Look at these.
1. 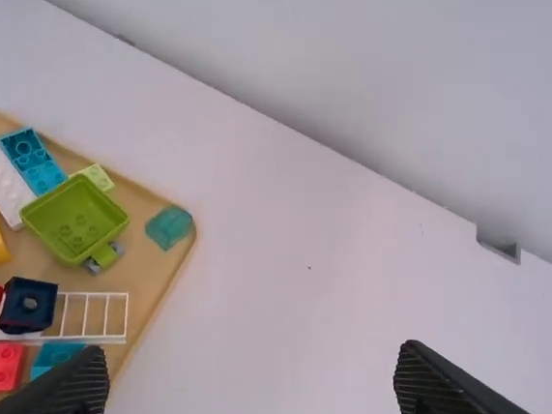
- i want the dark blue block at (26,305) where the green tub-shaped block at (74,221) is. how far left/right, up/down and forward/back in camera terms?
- 0.2 inches to the right; 2.4 inches up; 2.5 inches forward.
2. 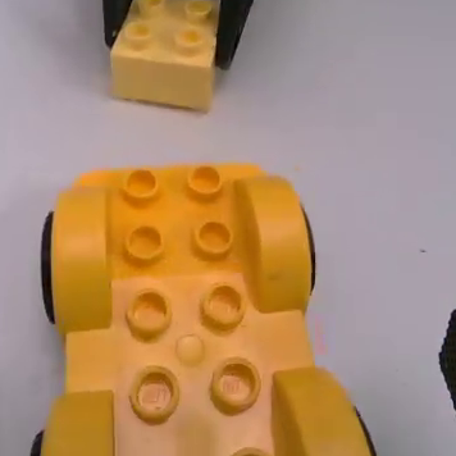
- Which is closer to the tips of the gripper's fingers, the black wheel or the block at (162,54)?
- The black wheel.
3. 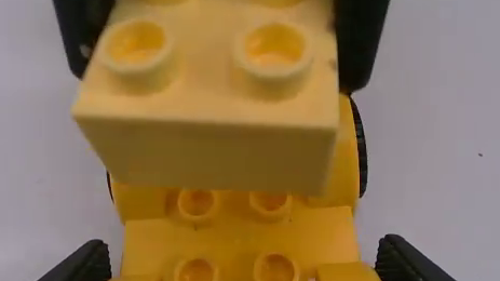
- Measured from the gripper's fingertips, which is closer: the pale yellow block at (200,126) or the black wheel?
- The black wheel.
